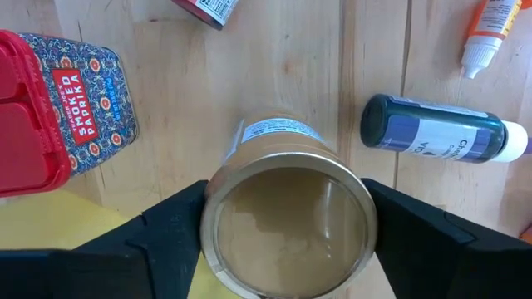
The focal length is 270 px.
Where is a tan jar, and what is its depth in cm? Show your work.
Pixel: (288, 221)
Edges: (206, 204), (373, 204)
Size in the image = 373 − 206 = 167 px
Actual size ≈ 5.2 cm
Depth = focal length × actual size / size in the image = 270 × 5.2 / 167 = 8.4 cm
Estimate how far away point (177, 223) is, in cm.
7.4
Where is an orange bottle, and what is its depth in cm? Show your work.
Pixel: (495, 13)
Edges: (473, 19), (502, 41)
Size in the image = √((502 − 473)² + (41 − 19)²) = 36 px
Actual size ≈ 2.2 cm
Depth = focal length × actual size / size in the image = 270 × 2.2 / 36 = 16.5 cm
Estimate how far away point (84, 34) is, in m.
0.171
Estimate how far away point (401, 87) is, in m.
0.184
